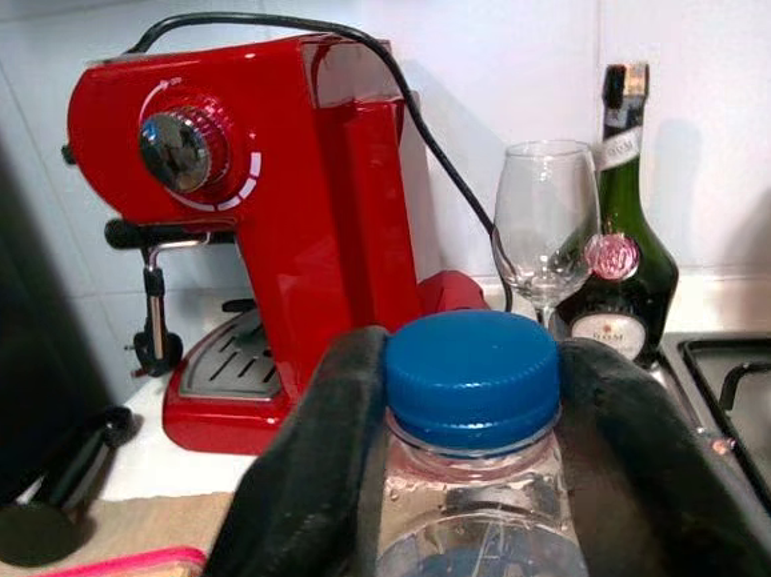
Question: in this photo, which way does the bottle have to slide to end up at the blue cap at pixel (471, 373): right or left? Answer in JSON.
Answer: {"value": "left"}

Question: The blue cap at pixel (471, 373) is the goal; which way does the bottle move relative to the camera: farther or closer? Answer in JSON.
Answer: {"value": "closer"}

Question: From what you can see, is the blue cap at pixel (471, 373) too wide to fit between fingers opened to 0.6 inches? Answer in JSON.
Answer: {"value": true}

